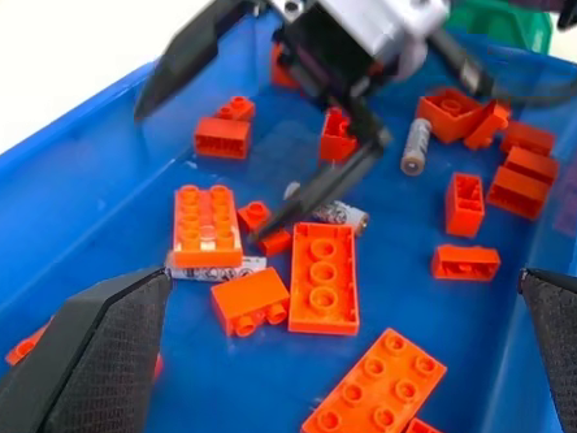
the batteries near x=416, y=146 distance to camera: 294 mm
true width of the orange bricks near x=325, y=276: 28 mm
depth of the orange bricks near x=325, y=276: 231 mm
